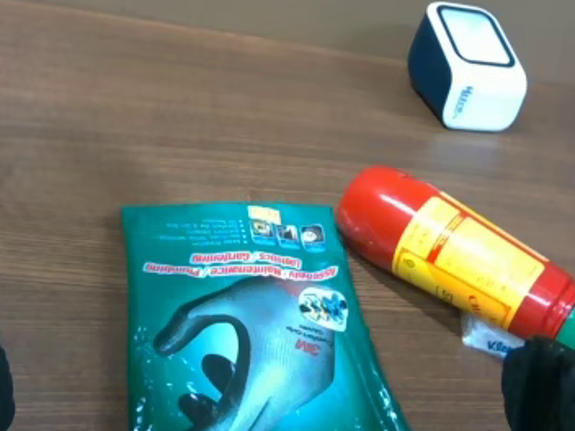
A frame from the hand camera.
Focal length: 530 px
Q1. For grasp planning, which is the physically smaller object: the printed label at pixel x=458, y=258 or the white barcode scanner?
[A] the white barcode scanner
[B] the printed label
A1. B

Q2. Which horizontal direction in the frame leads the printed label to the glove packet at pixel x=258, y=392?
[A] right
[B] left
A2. B

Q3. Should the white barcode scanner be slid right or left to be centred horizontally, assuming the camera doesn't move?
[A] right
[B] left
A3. B

